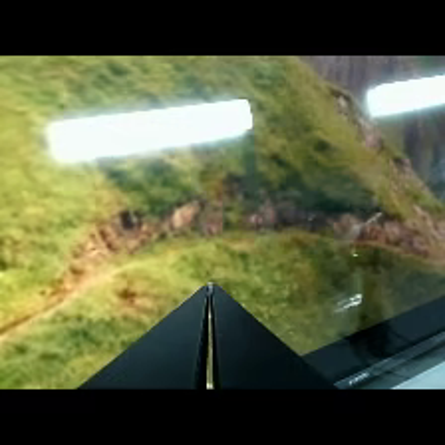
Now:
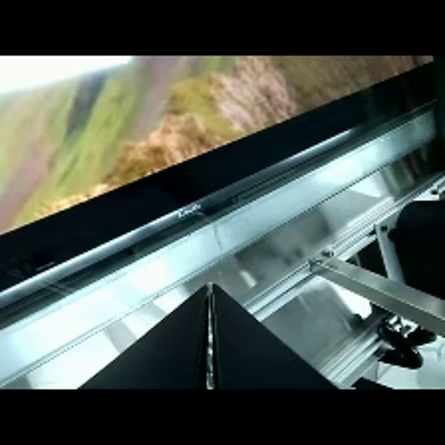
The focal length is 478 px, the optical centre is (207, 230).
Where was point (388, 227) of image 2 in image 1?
out of view
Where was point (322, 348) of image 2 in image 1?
out of view
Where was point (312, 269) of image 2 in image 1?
out of view
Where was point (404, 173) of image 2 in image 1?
out of view
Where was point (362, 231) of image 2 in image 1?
out of view
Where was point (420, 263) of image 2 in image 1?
out of view
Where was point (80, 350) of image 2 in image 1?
out of view
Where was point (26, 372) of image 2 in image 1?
out of view
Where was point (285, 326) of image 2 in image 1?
out of view
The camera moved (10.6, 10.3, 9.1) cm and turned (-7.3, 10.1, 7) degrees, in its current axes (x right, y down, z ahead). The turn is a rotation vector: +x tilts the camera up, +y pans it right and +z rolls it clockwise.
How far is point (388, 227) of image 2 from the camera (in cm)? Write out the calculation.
Same point in image 1: out of view, so can't triangulate
Depth: about 60.9 cm
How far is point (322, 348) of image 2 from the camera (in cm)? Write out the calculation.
Same point in image 1: out of view, so can't triangulate
Depth: about 56.1 cm
